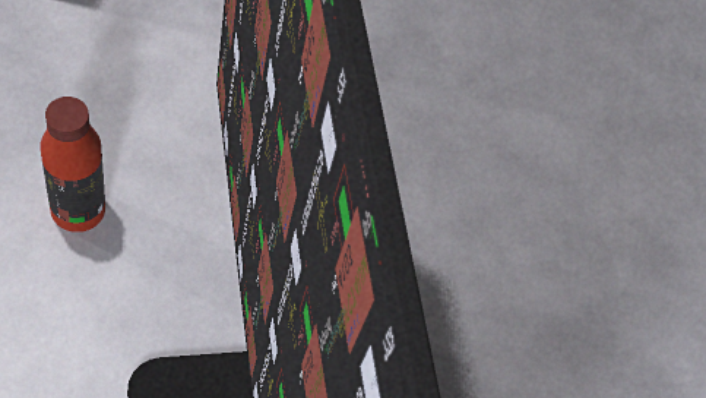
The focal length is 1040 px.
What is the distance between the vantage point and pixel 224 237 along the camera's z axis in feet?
2.753

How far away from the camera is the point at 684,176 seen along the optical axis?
950mm

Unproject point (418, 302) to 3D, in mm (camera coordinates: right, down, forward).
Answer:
(20, 31, 319)

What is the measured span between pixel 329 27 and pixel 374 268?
0.101 m

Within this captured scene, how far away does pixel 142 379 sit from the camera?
2.479 ft

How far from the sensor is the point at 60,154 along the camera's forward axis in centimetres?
73.1

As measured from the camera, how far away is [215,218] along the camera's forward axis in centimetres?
84.7

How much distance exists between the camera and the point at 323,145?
411mm

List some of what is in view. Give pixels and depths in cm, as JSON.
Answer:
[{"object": "bottle", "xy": [72, 166], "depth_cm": 73.9}]

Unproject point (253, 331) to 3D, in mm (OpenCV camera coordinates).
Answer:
(-63, 83, 652)

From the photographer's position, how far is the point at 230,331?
798 millimetres

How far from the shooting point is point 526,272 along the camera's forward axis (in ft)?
2.858
